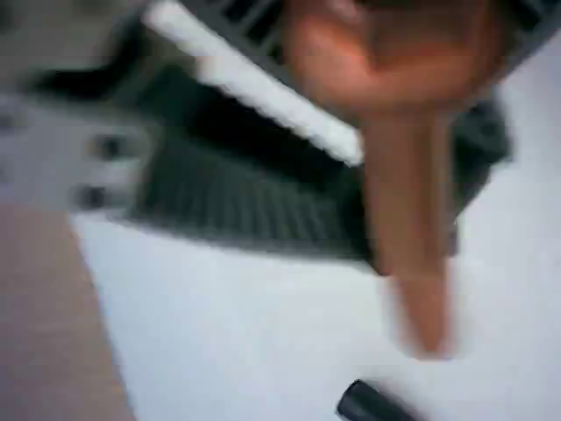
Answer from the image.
which farther the surface at <27, 404> or the surface at <126, 324>: surface at <126, 324>
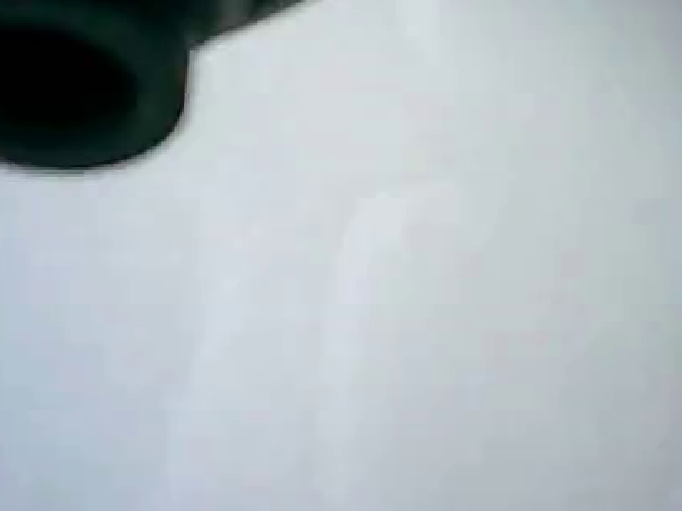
which farther the surface at <669, 414> or the surface at <482, 9>: surface at <669, 414>
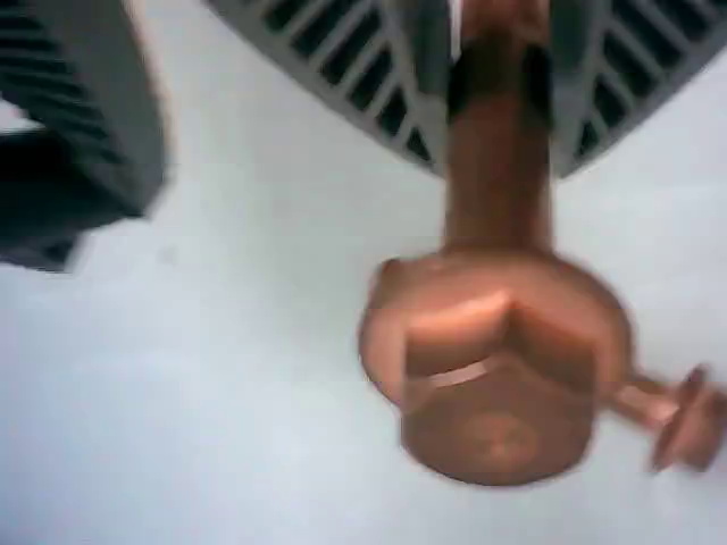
which farther the surface at <358, 140> or the surface at <638, 295>: surface at <638, 295>
